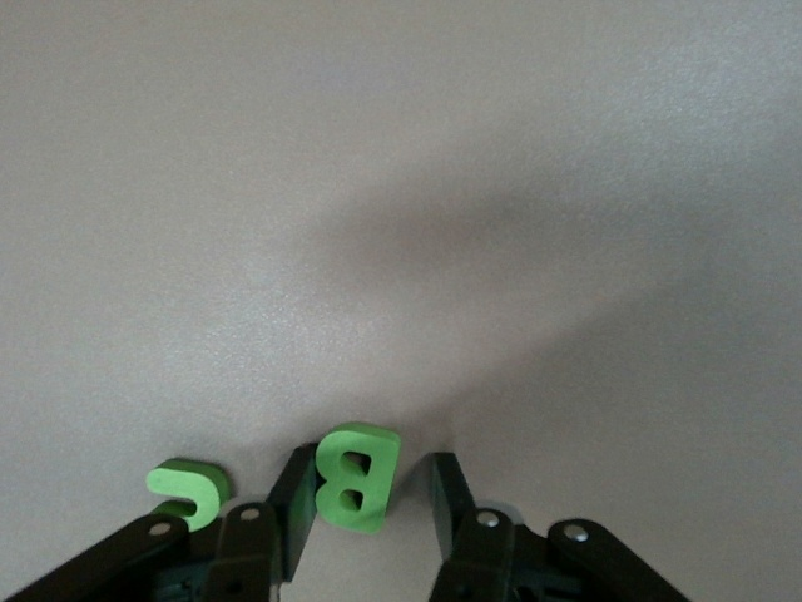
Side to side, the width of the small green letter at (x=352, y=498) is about 2.3cm.
